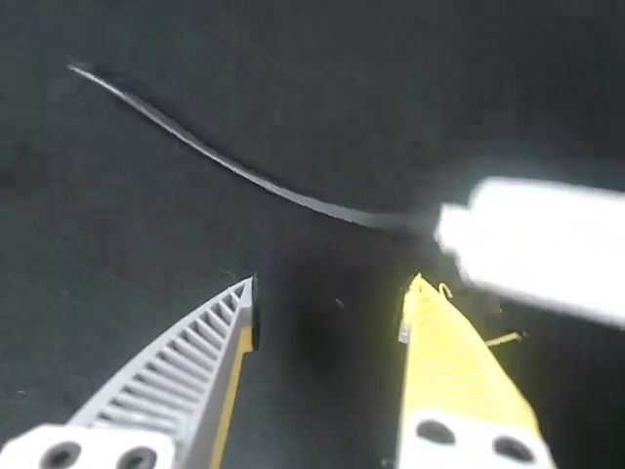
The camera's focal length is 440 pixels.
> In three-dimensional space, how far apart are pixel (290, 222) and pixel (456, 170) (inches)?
2.1in
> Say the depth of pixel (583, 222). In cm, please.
11.0cm
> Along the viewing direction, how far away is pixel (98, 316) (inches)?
5.6in
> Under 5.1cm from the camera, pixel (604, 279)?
no
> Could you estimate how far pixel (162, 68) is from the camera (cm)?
15.3cm
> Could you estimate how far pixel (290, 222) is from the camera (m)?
0.140m
